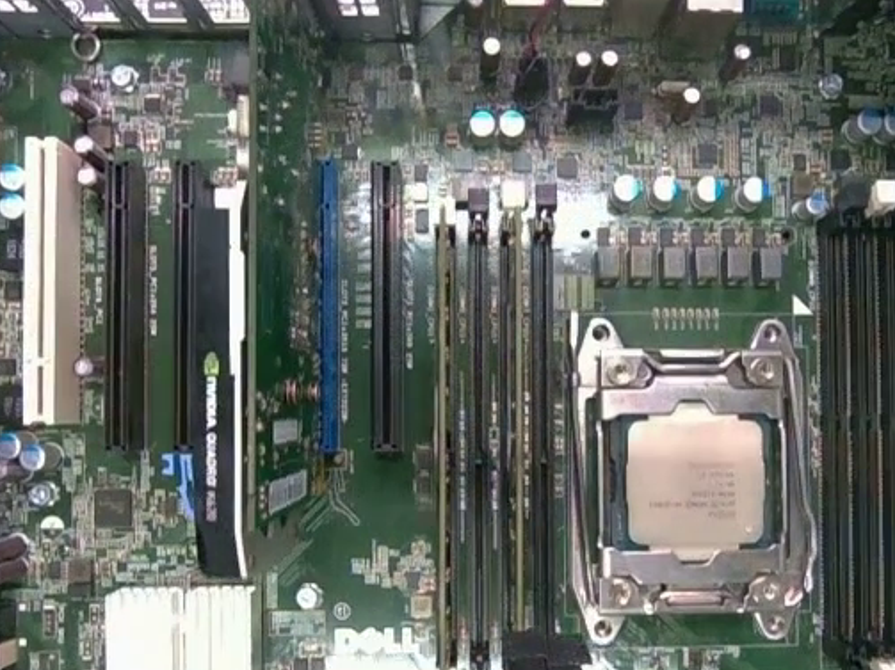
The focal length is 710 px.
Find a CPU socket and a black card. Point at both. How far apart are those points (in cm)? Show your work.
CPU socket: at (691, 473), depth: about 21.9 cm
Black card: at (223, 384), depth: about 15.4 cm
Gap across the image: about 12.3 cm
Depth gap = 21.9 - 15.4 = 6.5 cm
Total distance = sqrt(gap across the image^2 + depth gap^2) = sqrt(12.3^2 + 6.5^2) = 13.9 cm
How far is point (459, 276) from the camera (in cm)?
22.3
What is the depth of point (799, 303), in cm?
22.9
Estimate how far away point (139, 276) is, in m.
0.219
